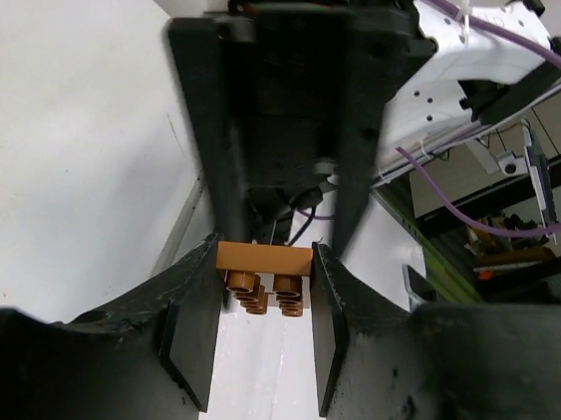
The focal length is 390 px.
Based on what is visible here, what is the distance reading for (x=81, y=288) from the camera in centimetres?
38.2

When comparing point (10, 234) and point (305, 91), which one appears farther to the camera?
point (10, 234)

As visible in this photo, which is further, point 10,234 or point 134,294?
point 10,234

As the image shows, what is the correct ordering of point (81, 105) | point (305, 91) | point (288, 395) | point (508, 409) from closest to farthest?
point (508, 409) → point (305, 91) → point (81, 105) → point (288, 395)

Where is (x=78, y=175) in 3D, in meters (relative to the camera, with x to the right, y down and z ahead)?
(-0.223, -0.038, 0.430)

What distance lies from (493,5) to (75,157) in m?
0.67

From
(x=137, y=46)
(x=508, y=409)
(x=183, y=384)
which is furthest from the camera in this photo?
(x=137, y=46)

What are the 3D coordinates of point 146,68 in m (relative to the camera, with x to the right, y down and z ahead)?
(-0.201, -0.214, 0.585)

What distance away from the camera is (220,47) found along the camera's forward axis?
152mm

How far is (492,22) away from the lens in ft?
1.12

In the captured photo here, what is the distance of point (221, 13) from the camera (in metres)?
0.16

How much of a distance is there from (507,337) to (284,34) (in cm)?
14.7

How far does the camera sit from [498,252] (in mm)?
4320

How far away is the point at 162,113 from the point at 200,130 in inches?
17.30

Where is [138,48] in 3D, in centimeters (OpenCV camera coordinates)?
(-21.7, -24.7, 59.0)

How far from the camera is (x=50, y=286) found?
362 mm

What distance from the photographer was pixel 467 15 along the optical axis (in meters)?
0.33

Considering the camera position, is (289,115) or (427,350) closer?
(427,350)

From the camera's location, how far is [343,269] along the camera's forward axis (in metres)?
0.11

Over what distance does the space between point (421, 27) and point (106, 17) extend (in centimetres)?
47.7

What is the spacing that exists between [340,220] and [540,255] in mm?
4528

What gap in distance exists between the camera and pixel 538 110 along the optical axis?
121.11 inches

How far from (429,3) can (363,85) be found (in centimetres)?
21.9
